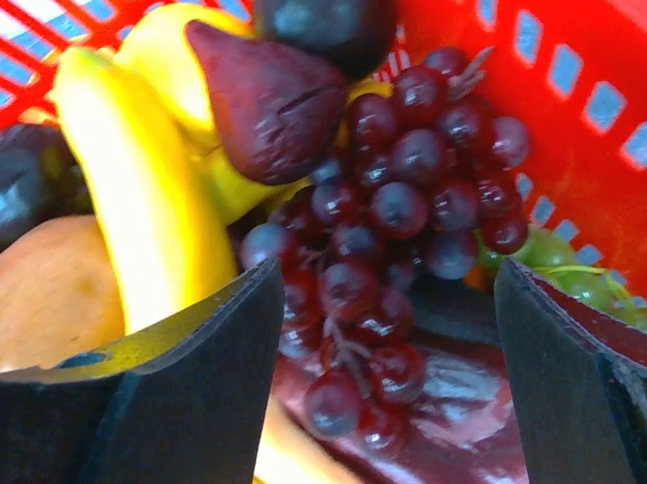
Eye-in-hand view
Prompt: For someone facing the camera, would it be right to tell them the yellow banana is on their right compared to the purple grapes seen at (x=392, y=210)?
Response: Yes

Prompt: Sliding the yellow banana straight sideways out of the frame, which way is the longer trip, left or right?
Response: Right

